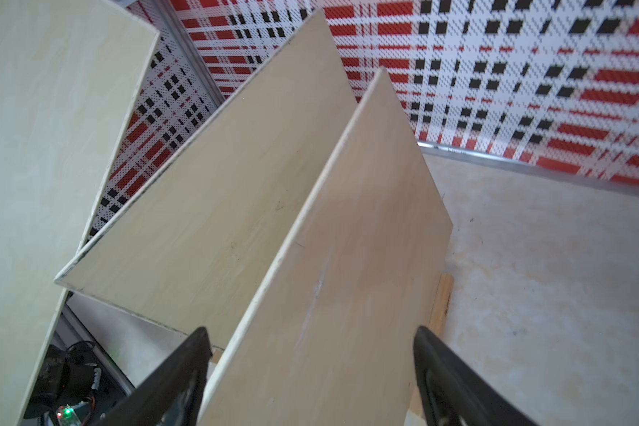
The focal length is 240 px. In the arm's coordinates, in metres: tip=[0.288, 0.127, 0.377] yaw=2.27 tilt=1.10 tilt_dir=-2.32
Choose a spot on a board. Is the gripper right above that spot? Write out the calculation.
Board: at (316, 363)
Where the gripper would land: (352, 374)
Gap right in the image ≈ -0.026 m
Gap up in the image ≈ 0.005 m
Image right, in the arm's axes = (cos(yaw), sin(yaw)) = (cos(2.27), sin(2.27)) = (-0.644, 0.765)
Image up, in the arm's axes = (-sin(yaw), cos(yaw)) = (-0.765, -0.644)
Move = gap right · image right + gap up · image up = -0.026 · (-0.644, 0.765) + 0.005 · (-0.765, -0.644) = (0.013, -0.023) m
Target = tip + move = (0.288, 0.127) + (0.013, -0.023) = (0.301, 0.104) m
Length of the move = √(0.013² + (-0.023)²) = 0.026 m
Lined up (within 0.02 m)? 0.026 ≥ 0.02, so no
